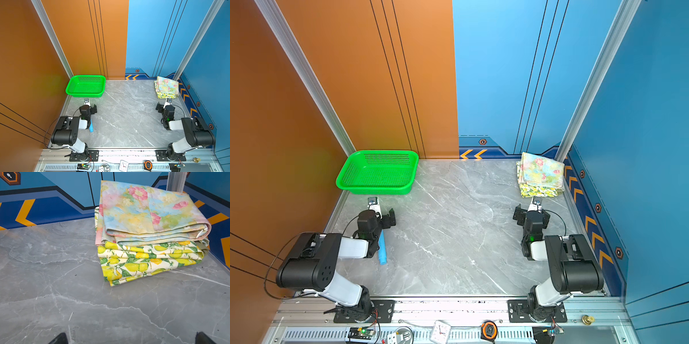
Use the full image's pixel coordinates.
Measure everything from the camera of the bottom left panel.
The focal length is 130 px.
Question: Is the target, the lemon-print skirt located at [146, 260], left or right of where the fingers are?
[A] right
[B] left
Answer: A

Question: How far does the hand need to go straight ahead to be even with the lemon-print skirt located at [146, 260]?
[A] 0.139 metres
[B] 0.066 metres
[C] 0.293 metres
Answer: A

